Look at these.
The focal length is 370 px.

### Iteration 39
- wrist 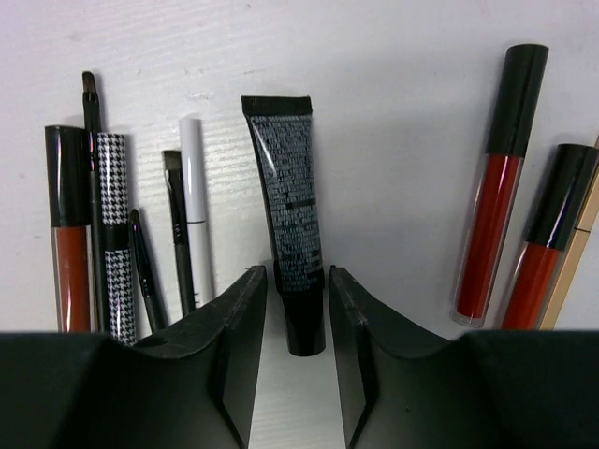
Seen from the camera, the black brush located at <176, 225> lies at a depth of 0.145 m.
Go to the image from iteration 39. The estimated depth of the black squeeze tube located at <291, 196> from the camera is 0.130 m.

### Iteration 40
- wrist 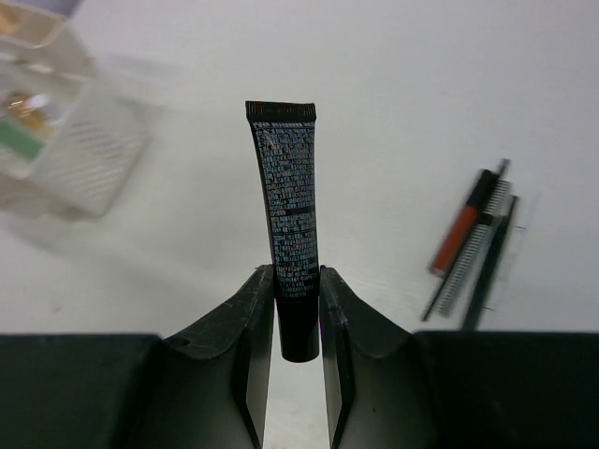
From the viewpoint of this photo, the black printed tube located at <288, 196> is 0.130 m away.
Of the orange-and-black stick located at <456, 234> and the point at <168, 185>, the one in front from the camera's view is the orange-and-black stick located at <456, 234>.

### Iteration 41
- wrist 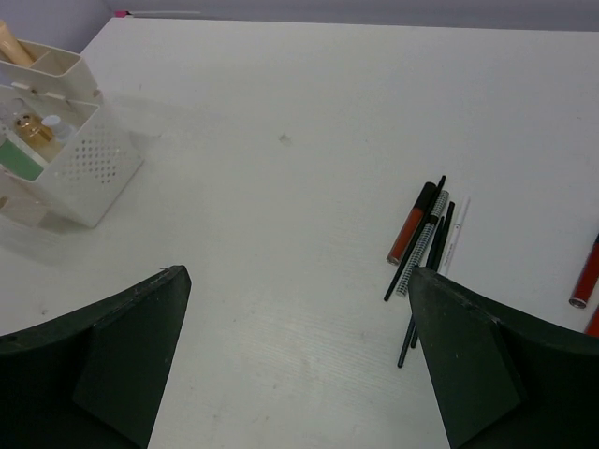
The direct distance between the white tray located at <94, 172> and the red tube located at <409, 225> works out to 0.373 m.

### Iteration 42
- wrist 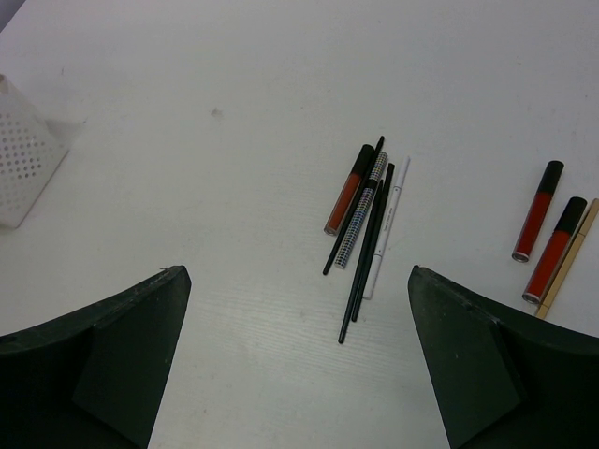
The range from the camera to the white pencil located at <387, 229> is 0.338 m.
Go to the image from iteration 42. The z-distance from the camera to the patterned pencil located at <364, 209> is 0.348 m.
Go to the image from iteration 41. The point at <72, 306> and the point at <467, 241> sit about 0.435 m from each other.
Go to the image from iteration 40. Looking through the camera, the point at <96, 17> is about 0.587 m away.
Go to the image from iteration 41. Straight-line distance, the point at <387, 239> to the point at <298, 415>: 0.189 m.
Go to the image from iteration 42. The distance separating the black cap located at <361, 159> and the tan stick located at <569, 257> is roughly 0.196 m.
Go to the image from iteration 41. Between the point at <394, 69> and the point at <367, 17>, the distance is 0.150 m.
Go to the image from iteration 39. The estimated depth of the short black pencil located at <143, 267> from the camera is 0.147 m.
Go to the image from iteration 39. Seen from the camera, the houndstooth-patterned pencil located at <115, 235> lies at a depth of 0.144 m.
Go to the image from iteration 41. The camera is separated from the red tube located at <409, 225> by 0.381 m.
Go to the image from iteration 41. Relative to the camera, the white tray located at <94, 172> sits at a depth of 0.446 m.
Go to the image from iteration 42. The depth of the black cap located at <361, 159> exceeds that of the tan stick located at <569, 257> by 0.074 m.
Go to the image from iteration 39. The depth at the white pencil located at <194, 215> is 0.147 m.
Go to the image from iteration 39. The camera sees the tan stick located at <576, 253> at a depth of 0.141 m.
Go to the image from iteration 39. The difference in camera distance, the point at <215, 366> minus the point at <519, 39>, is -0.060 m.
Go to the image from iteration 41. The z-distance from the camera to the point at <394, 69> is 0.518 m.
